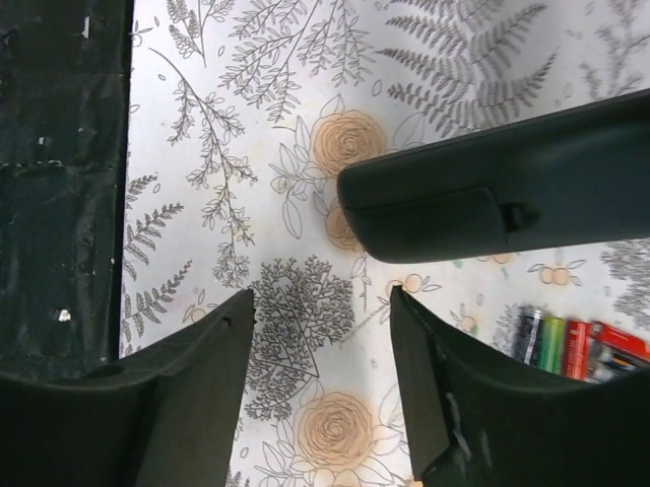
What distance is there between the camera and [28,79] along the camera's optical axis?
0.659 ft

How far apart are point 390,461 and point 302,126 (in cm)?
17.9

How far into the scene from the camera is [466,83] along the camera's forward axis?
217mm

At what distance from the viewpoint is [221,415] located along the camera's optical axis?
0.10 metres

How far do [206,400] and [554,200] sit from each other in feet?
0.37

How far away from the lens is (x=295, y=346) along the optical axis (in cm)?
20.2

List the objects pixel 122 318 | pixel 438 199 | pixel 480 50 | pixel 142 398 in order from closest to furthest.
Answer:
pixel 142 398 → pixel 438 199 → pixel 122 318 → pixel 480 50

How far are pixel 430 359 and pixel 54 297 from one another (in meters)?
0.19

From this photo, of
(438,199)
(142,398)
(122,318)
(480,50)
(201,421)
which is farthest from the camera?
(480,50)

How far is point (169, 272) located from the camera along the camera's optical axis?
0.654 feet

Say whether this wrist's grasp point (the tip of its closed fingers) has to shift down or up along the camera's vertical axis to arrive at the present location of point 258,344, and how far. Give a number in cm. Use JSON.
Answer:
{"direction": "down", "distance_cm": 2.9}

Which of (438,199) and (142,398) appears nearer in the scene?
(142,398)

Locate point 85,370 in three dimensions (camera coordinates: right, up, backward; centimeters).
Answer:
(-11.8, -6.1, -19.5)

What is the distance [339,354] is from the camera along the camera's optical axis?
0.20m

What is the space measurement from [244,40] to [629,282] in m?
0.25

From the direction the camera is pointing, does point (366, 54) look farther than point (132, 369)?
Yes

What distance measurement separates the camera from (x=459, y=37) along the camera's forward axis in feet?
0.72

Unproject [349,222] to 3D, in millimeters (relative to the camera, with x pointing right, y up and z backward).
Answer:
(10, 10, -158)

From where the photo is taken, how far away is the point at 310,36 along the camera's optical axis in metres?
0.21

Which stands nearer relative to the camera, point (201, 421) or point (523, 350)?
point (201, 421)

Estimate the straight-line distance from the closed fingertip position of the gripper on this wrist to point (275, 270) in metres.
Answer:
0.06

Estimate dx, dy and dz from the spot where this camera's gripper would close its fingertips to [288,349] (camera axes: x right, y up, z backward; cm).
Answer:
(-1.7, -3.2, -5.3)

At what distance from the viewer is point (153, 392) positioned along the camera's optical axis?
0.210 ft

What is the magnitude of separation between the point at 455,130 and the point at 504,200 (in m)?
0.10

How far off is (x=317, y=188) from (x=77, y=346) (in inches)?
5.64

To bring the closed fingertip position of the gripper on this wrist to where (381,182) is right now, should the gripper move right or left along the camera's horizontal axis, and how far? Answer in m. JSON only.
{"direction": "right", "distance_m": 0.021}

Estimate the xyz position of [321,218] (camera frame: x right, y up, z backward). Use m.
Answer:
(-0.002, 0.015, -0.207)
